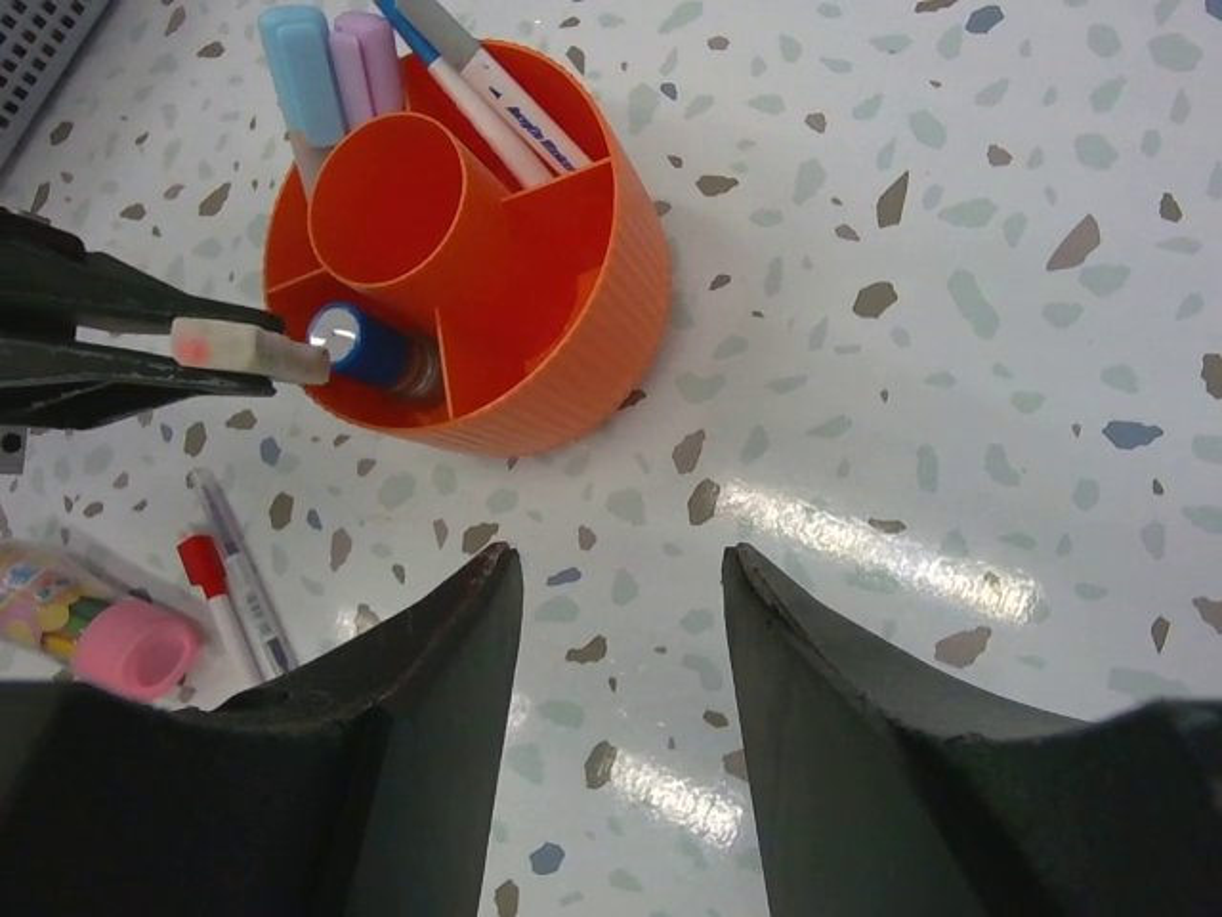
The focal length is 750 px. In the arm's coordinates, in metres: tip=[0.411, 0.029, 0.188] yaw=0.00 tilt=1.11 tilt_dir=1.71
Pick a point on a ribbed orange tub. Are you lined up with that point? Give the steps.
Ribbed orange tub: at (541, 285)
Where the gripper would land, going straight down: (732, 600)
Error right in the picture ≈ -0.064 m
Error up in the picture ≈ 0.120 m
Picture right, in the arm's axes = (cos(yaw), sin(yaw)) = (cos(0.00), sin(0.00)) = (1.000, 0.000)
Picture up, in the arm's axes = (-sin(yaw), cos(yaw)) = (0.000, 1.000)
Move = error right × picture right + error up × picture up = -0.064 × (1.000, 0.000) + 0.120 × (0.000, 1.000) = (-0.064, 0.120) m
Goal = tip + move = (0.411, 0.029) + (-0.064, 0.120) = (0.347, 0.149) m
Distance to move = √((-0.064)² + 0.120²) = 0.136 m
Lined up (within 0.02 m)? 0.136 ≥ 0.02, so no
